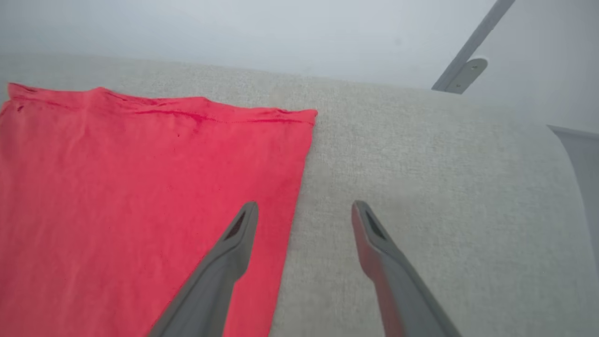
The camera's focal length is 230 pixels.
Prompt: What depth does the camera see the spot at pixel x=356, y=195 at in centimetres?
Response: I'd estimate 20.9 centimeters.

Prompt: What depth does the camera see the spot at pixel x=118, y=236 at in centimetres?
Response: I'd estimate 19.4 centimeters.

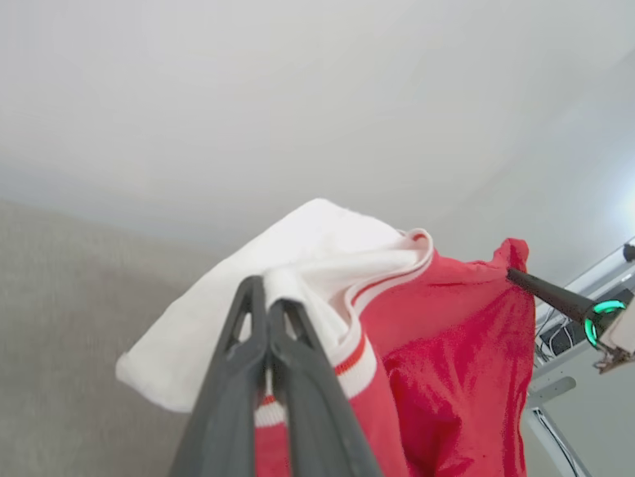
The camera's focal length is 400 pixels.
Prompt: What depth does the camera see the pale wall at x=237, y=68 at in centimetres?
Response: I'd estimate 41.6 centimeters.

Prompt: What depth does the camera see the spot at pixel x=421, y=40 at in centimetres?
Response: I'd estimate 49.2 centimeters.

